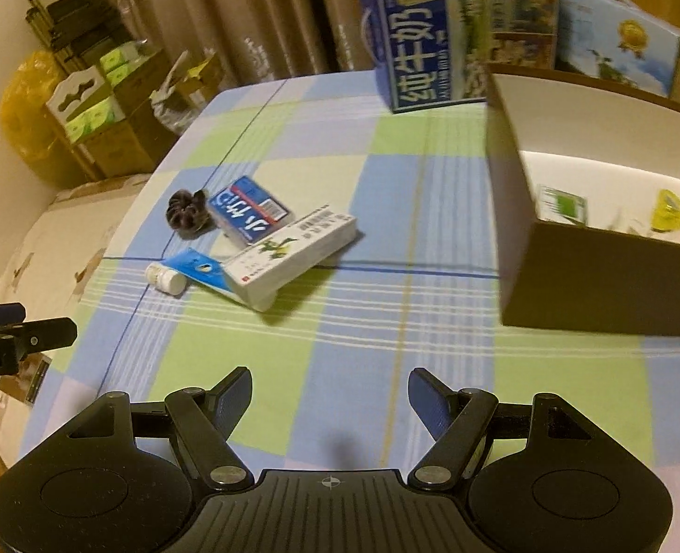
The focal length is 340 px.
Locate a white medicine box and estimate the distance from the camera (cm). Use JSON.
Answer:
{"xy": [294, 252], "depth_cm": 28.8}

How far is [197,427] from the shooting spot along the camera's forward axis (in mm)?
72

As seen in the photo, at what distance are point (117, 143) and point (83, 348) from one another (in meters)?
0.981

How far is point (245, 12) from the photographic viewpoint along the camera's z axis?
3.923ft

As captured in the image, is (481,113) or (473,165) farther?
(481,113)

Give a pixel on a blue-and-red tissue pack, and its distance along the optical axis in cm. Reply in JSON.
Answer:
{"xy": [250, 210], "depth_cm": 32.0}

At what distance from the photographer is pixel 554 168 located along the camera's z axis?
34.8cm

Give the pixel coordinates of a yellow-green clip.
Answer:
(675,212)

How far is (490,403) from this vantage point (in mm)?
85

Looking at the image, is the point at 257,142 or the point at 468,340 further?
the point at 257,142

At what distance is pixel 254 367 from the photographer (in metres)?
0.280

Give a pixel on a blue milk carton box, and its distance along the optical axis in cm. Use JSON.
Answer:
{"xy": [453, 37], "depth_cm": 37.0}

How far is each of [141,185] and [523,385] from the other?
121.3 cm

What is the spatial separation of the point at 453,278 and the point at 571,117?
0.830ft

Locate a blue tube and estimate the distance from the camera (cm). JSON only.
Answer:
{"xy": [201, 271], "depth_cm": 33.5}

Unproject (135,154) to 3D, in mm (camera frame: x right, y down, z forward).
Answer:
(-713, -439, 1030)

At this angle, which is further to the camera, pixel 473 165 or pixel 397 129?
pixel 397 129

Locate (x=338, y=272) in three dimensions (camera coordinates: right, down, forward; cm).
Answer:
(-0.1, -0.4, 32.3)

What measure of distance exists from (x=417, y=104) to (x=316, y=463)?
46.3cm

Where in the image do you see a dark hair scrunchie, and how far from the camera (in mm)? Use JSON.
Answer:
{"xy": [187, 213], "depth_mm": 373}

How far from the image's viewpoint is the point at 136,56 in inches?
40.78

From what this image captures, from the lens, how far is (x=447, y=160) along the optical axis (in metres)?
0.387

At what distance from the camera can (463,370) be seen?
24.6 centimetres
